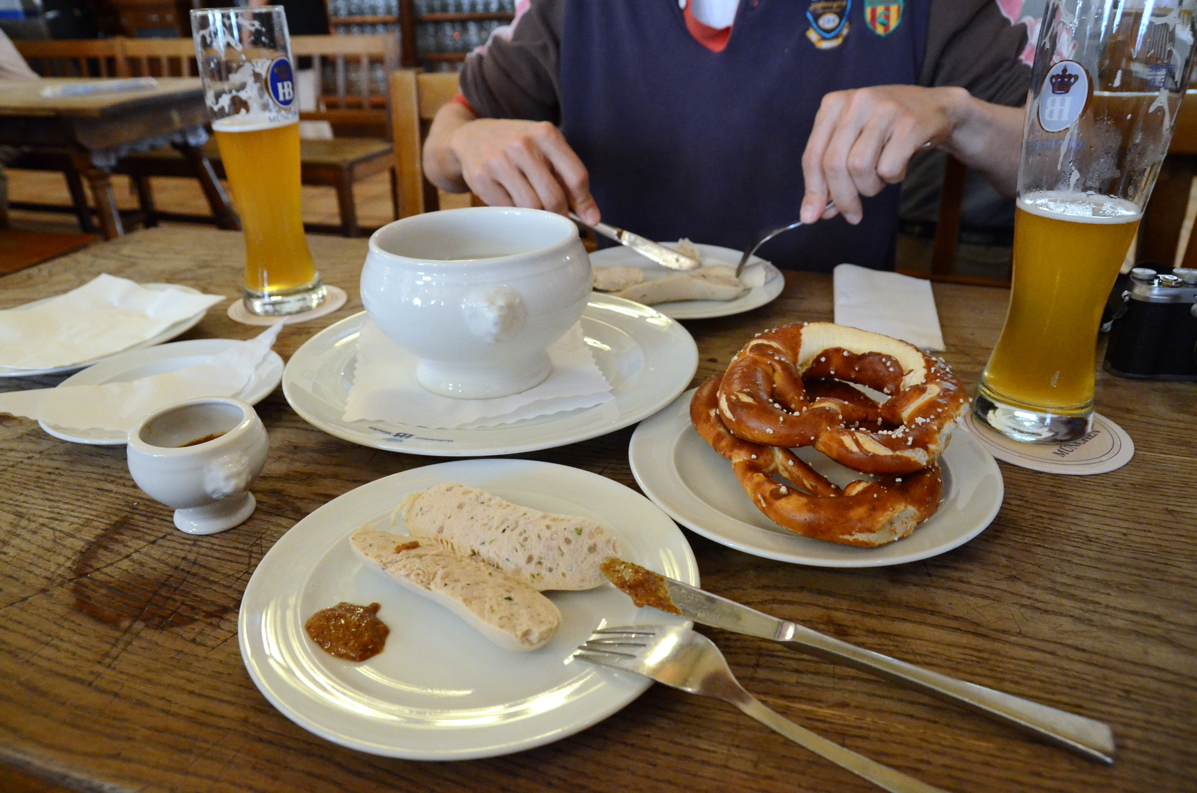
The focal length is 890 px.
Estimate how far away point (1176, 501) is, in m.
0.456
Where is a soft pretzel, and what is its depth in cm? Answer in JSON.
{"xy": [838, 416], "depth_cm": 43.9}
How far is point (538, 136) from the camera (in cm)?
75.7
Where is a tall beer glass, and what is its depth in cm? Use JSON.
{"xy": [259, 150], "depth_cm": 70.2}
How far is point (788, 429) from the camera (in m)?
0.436
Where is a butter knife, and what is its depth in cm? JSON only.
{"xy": [869, 663], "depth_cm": 34.1}
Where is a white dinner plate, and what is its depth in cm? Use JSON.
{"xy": [431, 640], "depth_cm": 36.9}
